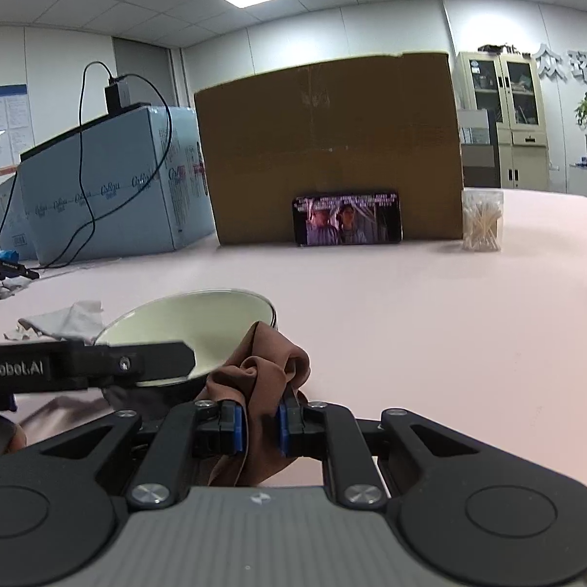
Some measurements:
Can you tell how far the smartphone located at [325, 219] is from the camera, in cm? about 54 centimeters
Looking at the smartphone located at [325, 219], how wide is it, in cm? about 8 centimeters
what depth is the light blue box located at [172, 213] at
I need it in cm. about 65 centimeters
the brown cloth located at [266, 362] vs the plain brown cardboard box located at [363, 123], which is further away the plain brown cardboard box
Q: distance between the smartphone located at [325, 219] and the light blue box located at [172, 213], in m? about 0.29 meters
